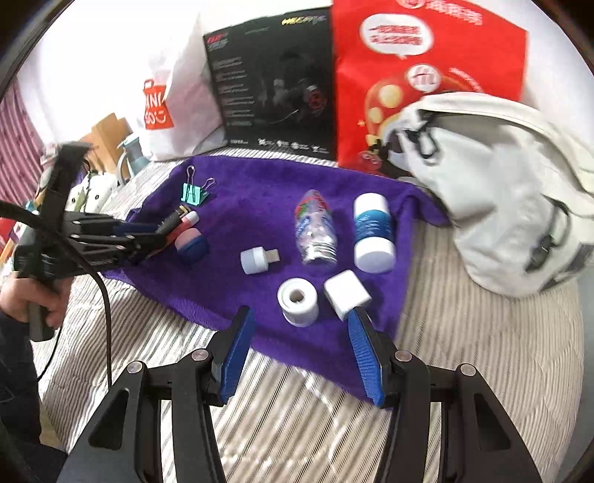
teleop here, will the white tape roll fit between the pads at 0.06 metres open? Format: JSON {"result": true}
